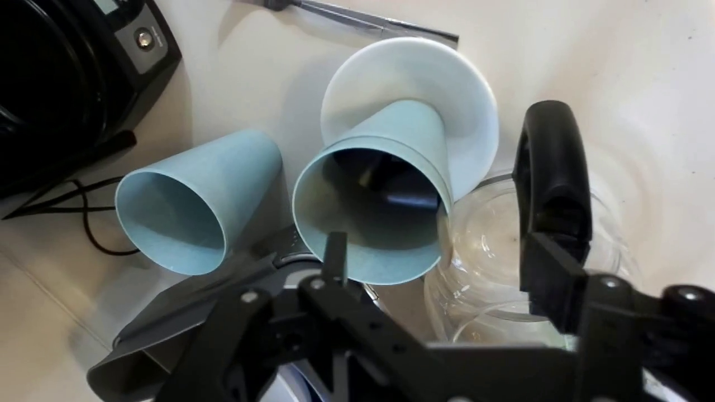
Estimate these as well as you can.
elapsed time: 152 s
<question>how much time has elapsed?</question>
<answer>152 seconds</answer>
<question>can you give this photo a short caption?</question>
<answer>light blue cups on a cluttered white table</answer>
<question>Can you tell how far the point at (129, 154) is from the camera, in inches?</question>
<answer>The point at (129, 154) sits about 17.3 in away.</answer>
<question>How far from the camera would you say the point @ (444, 237) is, in inches?</question>
<answer>The camera is 8.7 in from the point @ (444, 237).</answer>
<question>Could you estimate how far the white bowl @ (469, 122) is from the camera, in inches?</question>
<answer>12.2 in or so.</answer>
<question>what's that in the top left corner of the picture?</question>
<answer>it's a black appliance with a silver-grey panel and a dark cord.</answer>
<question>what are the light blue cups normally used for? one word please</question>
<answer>drinking</answer>
